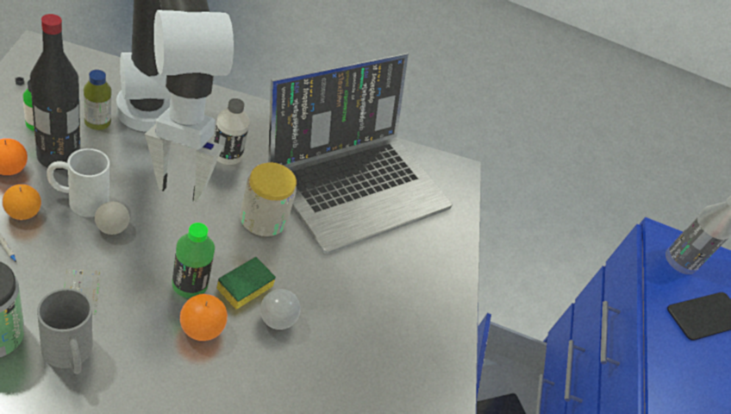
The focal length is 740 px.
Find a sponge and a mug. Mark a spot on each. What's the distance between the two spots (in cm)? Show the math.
Sponge: pixel (246, 282), depth ≈ 125.2 cm
Mug: pixel (84, 186), depth ≈ 123.4 cm
Difference across the image ≈ 31.3 cm
Depth difference = 125.2 − 123.4 = 1.8 cm
Total distance = √(difference across the image² + depth difference²) = √(31.3² + 1.8²) = 31.4 cm
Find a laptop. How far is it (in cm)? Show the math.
Pixel: (349, 152)
Opposite edges: (326, 68), (375, 235)
Size in pixels = √((375 − 326)² + (235 − 68)²) = 174 px
Actual size ≈ 33.6 cm
Depth = focal length × actual size ÷ size in pixels = 740 × 33.6 ÷ 174 = 142.9 cm
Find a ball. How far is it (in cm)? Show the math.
Pixel: (280, 309)
Opposite edges: (266, 323), (294, 295)
Size in pixels = √((294 − 266)² + (323 − 295)²) = 40 px
Actual size ≈ 6.4 cm
Depth = focal length × actual size ÷ size in pixels = 740 × 6.4 ÷ 40 = 118.4 cm
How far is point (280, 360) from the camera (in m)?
1.20
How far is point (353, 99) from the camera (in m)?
1.50
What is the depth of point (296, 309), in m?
1.21
